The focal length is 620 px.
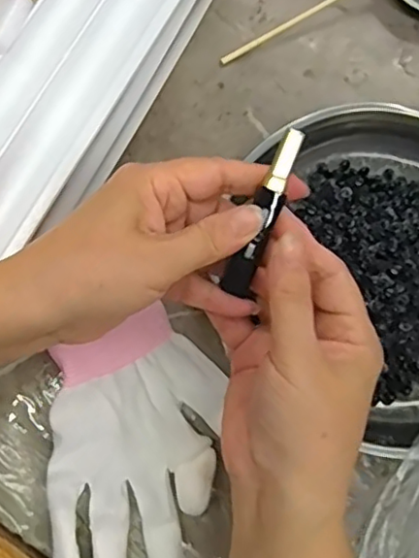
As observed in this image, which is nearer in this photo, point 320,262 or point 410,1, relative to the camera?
point 320,262

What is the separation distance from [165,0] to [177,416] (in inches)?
9.36

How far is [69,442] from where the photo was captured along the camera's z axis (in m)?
0.353

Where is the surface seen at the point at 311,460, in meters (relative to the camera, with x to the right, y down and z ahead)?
(0.041, 0.073, 0.269)

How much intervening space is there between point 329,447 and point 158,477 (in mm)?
120

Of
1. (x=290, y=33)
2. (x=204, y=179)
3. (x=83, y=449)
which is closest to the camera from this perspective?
(x=204, y=179)

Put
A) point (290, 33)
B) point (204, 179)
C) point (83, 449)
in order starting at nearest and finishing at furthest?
point (204, 179) → point (83, 449) → point (290, 33)

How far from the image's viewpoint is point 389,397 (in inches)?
14.94

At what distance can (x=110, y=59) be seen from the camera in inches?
12.99

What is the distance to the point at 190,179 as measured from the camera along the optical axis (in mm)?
290

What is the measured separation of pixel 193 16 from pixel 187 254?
0.719 ft

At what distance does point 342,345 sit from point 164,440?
12.3 cm

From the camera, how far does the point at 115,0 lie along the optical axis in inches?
13.14

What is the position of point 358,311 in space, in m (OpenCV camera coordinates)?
(0.069, 0.014, 0.300)

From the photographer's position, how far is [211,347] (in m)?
0.376

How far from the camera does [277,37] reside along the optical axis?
425 mm

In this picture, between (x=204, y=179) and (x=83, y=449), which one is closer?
(x=204, y=179)

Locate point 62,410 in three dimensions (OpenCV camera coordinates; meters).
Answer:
(-0.084, 0.073, 0.352)

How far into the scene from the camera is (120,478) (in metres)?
0.354

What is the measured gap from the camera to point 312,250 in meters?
0.299

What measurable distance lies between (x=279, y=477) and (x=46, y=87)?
22.7cm

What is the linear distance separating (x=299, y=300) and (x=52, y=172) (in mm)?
149
